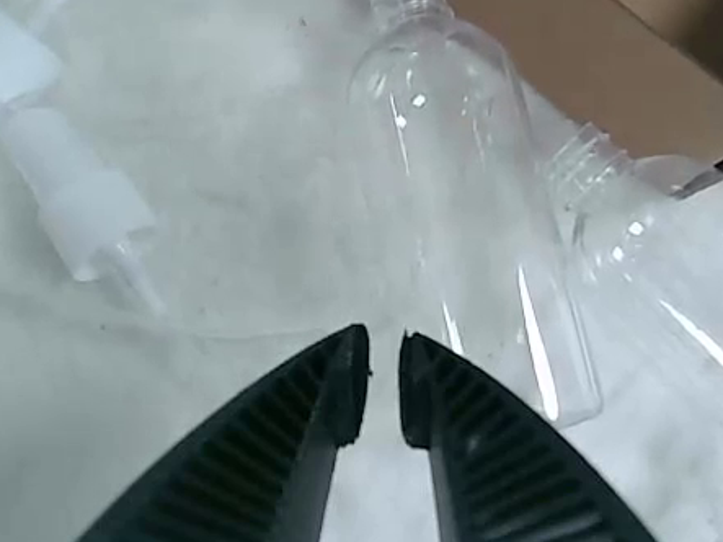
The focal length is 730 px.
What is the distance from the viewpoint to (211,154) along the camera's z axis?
0.200 m

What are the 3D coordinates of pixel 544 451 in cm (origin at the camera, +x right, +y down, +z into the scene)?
(2.6, 2.5, 10.2)

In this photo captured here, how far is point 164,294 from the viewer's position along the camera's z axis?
7.48 inches

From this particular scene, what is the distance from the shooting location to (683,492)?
0.201 metres

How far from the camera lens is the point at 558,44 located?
0.621 ft

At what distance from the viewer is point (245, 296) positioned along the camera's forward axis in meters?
0.192

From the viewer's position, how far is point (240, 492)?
0.320 ft

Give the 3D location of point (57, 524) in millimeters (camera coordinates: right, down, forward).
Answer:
(-70, 59, 177)

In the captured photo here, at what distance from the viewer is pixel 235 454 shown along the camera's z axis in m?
0.104

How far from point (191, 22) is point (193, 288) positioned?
75 mm

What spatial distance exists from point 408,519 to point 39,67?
149 millimetres

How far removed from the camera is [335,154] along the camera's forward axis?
204mm

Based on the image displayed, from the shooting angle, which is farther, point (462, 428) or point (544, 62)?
point (544, 62)

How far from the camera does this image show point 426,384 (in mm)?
121

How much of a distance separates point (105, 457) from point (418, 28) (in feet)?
0.456

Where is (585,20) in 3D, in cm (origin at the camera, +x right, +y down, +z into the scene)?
(5.4, -6.0, 17.5)

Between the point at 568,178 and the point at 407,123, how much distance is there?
0.163 ft

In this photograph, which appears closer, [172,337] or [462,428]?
[462,428]

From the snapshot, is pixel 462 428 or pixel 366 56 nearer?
pixel 462 428

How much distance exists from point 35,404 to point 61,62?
0.088 meters
